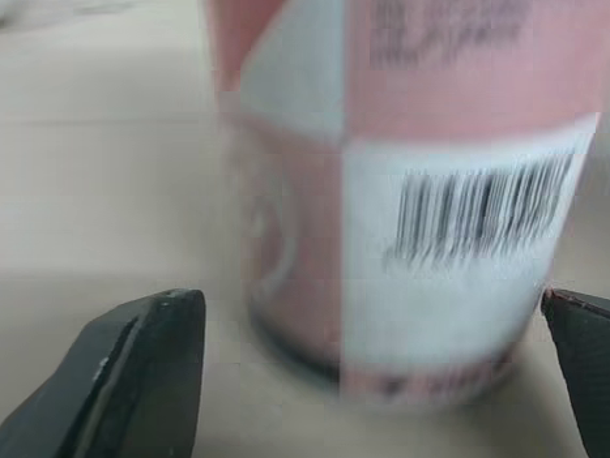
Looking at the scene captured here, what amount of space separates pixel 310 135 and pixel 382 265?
22 mm

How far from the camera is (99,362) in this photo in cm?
6.5

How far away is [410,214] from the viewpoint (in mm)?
70

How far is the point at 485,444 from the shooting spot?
0.090 m

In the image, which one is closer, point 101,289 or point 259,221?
point 259,221

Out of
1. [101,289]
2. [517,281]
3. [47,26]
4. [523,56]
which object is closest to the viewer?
[523,56]

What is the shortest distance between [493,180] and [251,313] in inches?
2.59

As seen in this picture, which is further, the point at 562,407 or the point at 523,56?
the point at 562,407

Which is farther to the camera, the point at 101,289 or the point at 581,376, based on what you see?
the point at 101,289

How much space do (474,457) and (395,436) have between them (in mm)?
15

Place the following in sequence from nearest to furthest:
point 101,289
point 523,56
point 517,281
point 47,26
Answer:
point 523,56, point 517,281, point 101,289, point 47,26

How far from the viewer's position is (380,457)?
0.089 m

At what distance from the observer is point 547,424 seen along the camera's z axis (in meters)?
0.093

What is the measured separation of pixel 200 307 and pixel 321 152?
39mm

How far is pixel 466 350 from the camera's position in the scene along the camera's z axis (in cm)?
8.7

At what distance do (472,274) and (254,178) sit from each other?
37mm

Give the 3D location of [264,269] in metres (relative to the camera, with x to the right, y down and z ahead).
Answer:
(-0.007, 0.007, 0.092)

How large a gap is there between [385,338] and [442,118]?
1.50 inches

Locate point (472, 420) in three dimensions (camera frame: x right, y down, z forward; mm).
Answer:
(32, 37, 95)

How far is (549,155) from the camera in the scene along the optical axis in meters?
0.069

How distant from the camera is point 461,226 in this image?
71 mm

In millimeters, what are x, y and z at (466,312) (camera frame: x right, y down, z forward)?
(26, 13, 81)

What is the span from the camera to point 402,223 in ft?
0.233
